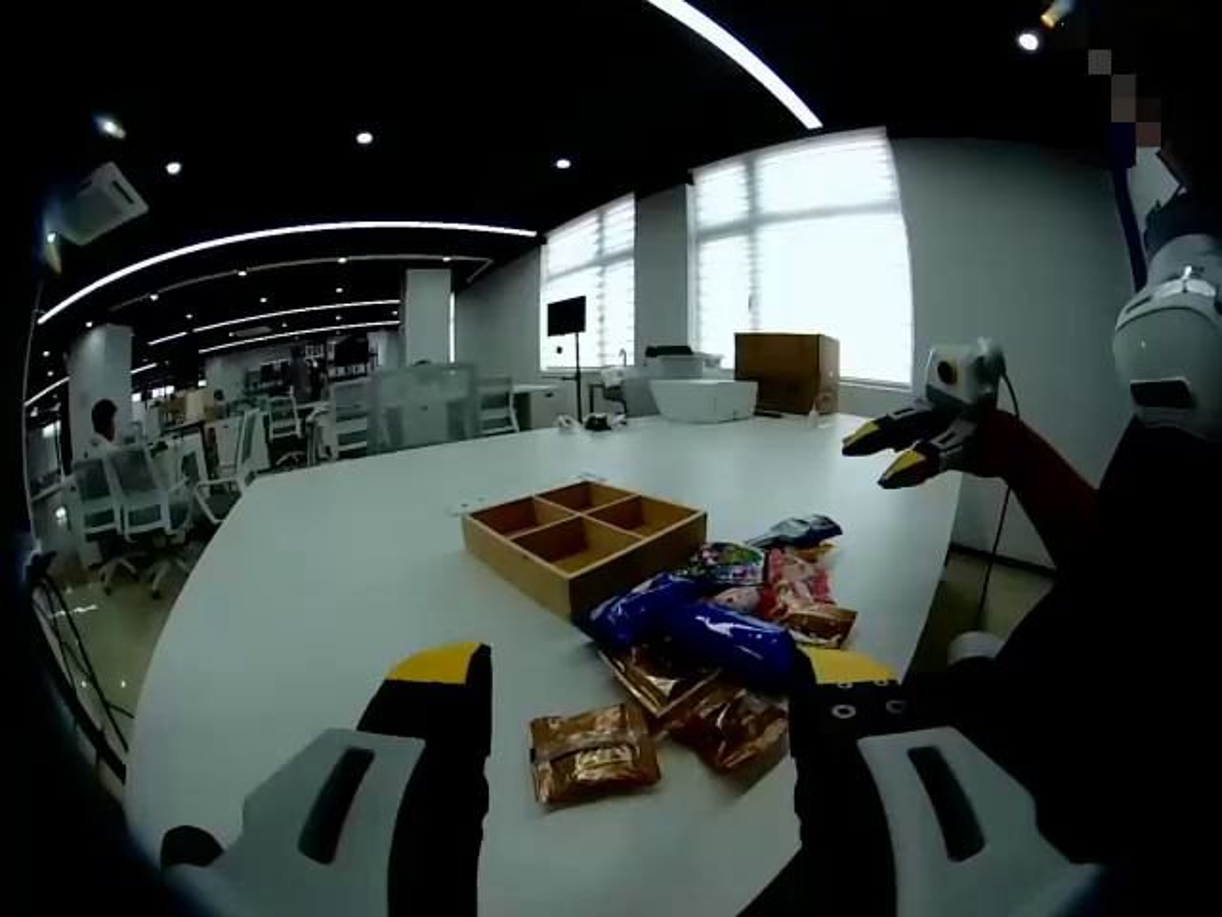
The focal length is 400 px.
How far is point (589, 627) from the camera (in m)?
0.274
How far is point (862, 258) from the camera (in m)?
1.957
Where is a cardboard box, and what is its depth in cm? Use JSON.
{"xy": [795, 367], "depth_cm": 173.8}
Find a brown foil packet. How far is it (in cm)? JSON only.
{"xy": [732, 725], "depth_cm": 18.5}
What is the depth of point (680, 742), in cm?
19.4
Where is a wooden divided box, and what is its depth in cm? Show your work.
Position in the image: (575, 545)
Edges: (497, 572), (703, 512)
Span in the image = √((703 - 497)² + (572 - 512)²) = 215 px
Real span ≈ 23.5 cm
Depth = focal length × real span / span in the image = 400 × 23.5 / 215 = 43.7 cm
